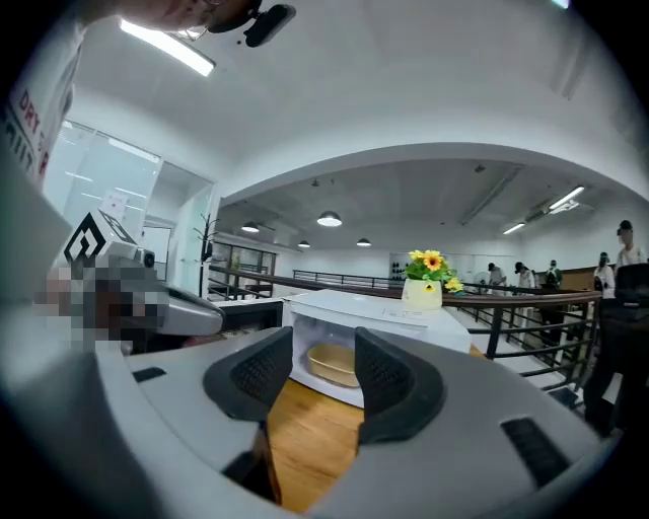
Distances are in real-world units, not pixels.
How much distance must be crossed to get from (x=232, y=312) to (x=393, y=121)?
1730 mm

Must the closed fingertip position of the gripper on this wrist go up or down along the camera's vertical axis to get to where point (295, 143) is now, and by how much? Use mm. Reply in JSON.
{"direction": "up", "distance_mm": 1405}

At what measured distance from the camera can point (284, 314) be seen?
1.270 feet

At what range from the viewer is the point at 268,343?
7.0cm

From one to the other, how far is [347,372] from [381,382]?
1.068 ft

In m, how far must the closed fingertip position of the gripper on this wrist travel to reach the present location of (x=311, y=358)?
0.33

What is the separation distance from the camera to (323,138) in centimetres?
137.0

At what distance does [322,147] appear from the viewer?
4.450 ft

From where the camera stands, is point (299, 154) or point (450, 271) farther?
point (299, 154)

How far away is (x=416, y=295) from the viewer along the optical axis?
37.1 centimetres

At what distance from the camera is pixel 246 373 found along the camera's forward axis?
5.3 centimetres

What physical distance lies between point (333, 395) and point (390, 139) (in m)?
1.61

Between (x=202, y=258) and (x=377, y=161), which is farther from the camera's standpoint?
(x=202, y=258)

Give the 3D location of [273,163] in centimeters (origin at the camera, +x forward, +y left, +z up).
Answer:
(169.8, 66.7, 117.3)

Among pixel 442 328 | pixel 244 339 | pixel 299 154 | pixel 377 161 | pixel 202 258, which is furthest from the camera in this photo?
pixel 202 258

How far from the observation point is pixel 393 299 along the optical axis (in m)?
0.49

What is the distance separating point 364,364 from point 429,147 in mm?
1505

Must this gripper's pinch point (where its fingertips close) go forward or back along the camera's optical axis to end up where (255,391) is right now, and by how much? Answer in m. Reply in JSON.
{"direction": "back", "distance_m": 0.051}

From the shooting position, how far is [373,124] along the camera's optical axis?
3.691 feet

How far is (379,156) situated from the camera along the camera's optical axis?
1.17 metres

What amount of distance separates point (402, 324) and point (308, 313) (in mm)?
216

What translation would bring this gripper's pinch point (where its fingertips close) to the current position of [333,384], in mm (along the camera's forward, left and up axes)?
(217, -24, -273)

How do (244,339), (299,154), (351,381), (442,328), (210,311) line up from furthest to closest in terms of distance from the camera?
(299,154) → (351,381) → (442,328) → (210,311) → (244,339)

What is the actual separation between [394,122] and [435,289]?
1500 mm

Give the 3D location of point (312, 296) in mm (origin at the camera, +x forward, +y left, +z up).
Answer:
(462, 42, -122)

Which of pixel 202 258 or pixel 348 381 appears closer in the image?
pixel 348 381

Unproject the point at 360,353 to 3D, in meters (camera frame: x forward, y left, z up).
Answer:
(0.088, -0.022, -0.062)
